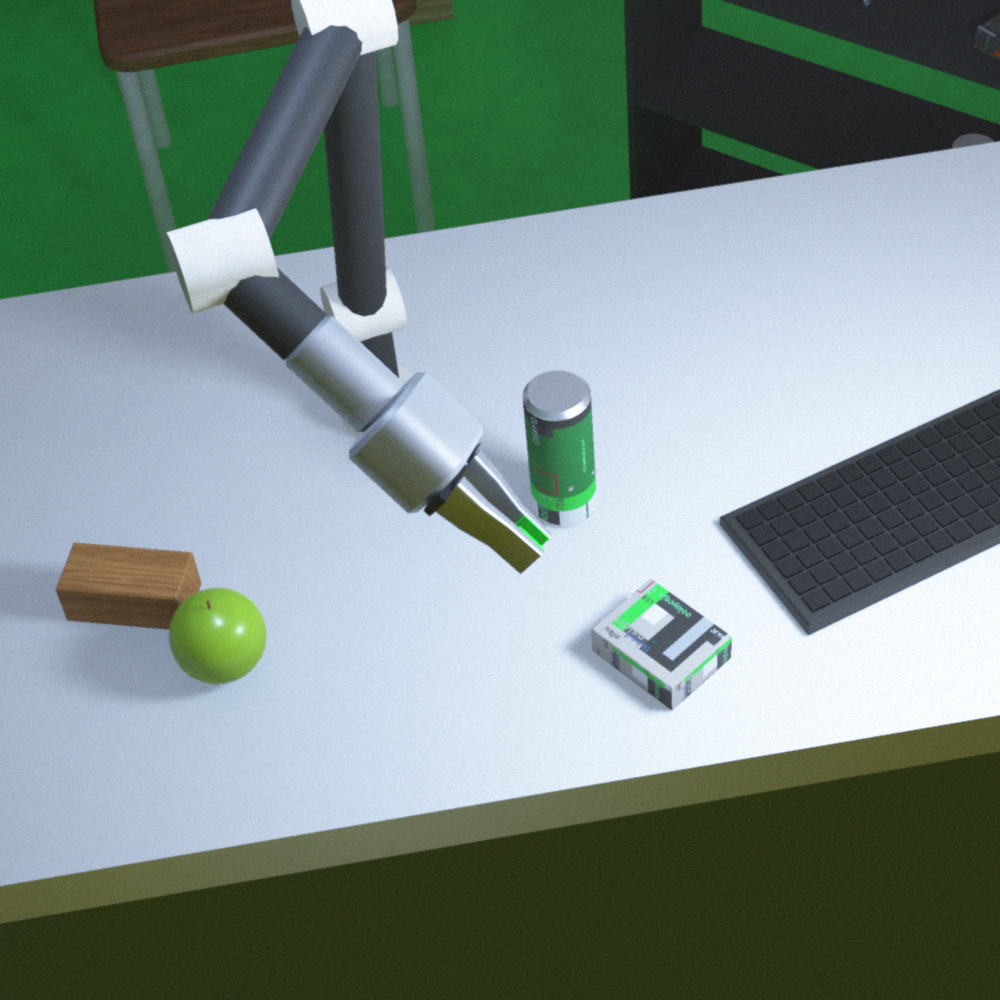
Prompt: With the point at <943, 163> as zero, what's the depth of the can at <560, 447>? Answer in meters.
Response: -0.33m

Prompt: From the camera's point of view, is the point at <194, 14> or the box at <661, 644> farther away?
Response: The point at <194, 14>

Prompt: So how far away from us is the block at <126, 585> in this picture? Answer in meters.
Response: 1.61m

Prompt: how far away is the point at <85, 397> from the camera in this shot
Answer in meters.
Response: 1.81m

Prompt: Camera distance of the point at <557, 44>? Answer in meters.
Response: 3.48m

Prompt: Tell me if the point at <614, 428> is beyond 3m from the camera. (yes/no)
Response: No

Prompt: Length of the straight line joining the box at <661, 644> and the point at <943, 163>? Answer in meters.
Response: 0.64m

